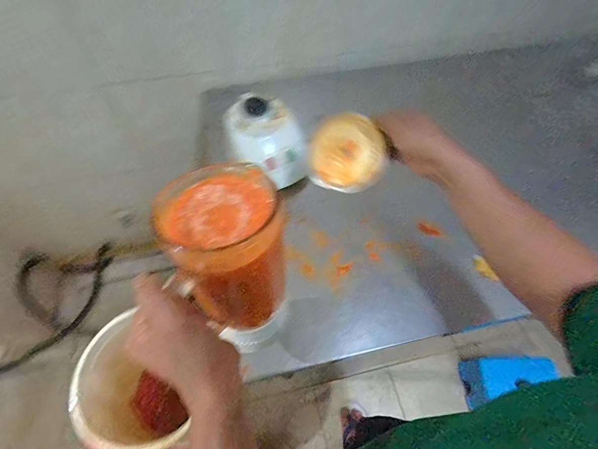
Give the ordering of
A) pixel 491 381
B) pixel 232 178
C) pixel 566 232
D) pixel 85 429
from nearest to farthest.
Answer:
pixel 232 178
pixel 566 232
pixel 85 429
pixel 491 381

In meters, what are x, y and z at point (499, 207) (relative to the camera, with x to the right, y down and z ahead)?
(0.248, -0.021, 0.405)

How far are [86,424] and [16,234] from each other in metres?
0.747

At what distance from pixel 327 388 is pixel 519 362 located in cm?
70.8

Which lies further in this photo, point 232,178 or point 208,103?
point 208,103

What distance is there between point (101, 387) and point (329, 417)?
81.1cm

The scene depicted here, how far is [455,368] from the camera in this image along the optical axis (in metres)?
1.265

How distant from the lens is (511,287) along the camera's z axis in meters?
0.487

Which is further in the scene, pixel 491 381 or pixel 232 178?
pixel 491 381

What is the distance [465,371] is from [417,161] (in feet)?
3.689

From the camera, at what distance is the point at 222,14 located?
2.607 feet

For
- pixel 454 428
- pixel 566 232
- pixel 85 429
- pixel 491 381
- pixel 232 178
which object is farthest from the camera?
pixel 491 381

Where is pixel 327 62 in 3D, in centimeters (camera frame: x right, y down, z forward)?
(7.7, -43.4, 88.0)

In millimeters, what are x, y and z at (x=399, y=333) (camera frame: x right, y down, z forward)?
(171, 186, 561)

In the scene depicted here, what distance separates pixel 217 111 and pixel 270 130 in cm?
37.0

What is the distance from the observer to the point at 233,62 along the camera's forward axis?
879mm

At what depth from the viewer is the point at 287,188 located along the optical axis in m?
0.661

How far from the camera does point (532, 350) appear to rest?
118.1 centimetres

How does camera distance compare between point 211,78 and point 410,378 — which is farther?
point 410,378

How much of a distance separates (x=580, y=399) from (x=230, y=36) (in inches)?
37.50

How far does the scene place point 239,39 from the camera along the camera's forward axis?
0.836 metres

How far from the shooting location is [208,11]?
800mm

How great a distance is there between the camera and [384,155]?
485mm
